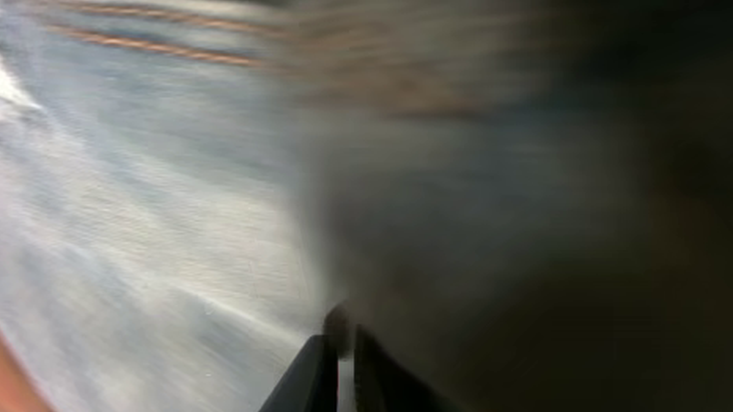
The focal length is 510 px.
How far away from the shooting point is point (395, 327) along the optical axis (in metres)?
0.120

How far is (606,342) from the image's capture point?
0.102 meters

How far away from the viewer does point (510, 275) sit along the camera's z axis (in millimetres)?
103

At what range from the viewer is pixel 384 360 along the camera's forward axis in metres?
0.081

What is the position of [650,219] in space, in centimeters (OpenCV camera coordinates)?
(4.6, 0.2, 8.5)

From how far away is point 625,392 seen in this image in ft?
0.347

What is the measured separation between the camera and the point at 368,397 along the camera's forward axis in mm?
73

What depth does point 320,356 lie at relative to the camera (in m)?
0.083

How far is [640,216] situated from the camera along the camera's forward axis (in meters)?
0.086

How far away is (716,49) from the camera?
0.069 meters
